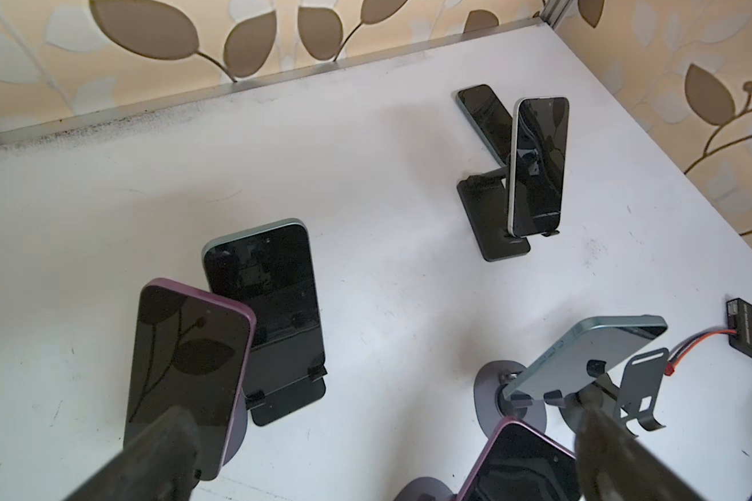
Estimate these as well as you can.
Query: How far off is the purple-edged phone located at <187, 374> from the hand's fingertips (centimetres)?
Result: 21
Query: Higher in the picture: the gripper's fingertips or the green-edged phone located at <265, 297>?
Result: the green-edged phone located at <265, 297>
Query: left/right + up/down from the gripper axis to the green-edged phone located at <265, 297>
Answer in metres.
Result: left: 0.09, down: 0.09
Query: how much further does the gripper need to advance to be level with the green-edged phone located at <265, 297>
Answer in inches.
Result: 6
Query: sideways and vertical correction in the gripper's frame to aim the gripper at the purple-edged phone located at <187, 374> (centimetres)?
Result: left: 13, down: 11
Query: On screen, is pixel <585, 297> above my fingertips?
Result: yes
